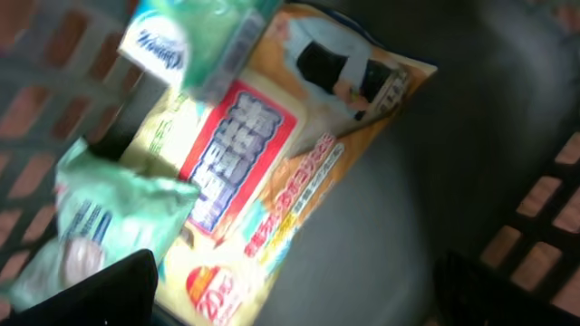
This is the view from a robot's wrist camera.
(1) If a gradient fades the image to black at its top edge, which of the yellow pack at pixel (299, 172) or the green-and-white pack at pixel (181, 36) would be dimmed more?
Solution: The green-and-white pack.
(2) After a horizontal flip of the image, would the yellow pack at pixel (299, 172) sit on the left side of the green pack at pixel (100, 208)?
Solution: Yes.
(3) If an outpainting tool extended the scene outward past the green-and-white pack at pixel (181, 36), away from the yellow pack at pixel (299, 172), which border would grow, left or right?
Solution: Left.
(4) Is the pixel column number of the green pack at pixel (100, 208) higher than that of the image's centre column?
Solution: No.
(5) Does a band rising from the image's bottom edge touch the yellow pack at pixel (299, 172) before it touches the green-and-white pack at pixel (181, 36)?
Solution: Yes.
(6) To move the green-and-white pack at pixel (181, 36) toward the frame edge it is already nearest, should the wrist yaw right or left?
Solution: Right.
